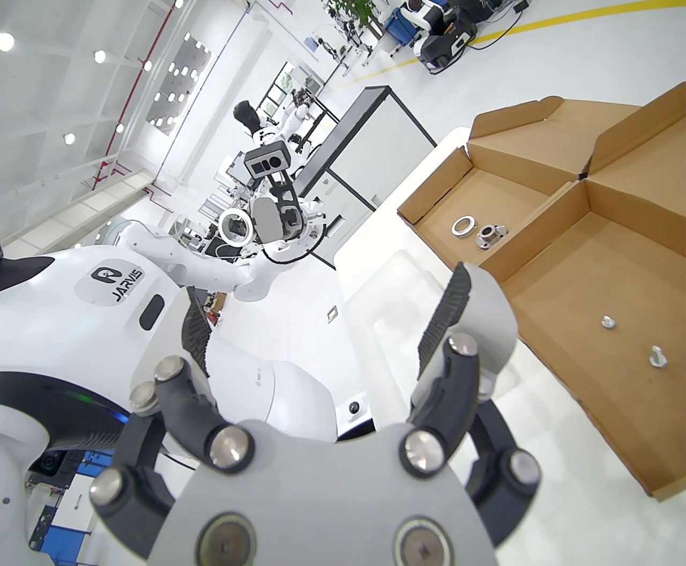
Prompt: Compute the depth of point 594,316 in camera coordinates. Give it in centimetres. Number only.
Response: 30

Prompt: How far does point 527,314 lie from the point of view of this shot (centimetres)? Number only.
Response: 37

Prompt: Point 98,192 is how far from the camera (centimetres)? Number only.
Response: 478

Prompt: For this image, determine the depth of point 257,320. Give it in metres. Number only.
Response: 3.37

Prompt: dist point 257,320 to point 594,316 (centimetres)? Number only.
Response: 339

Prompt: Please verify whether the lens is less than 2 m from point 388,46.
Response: no

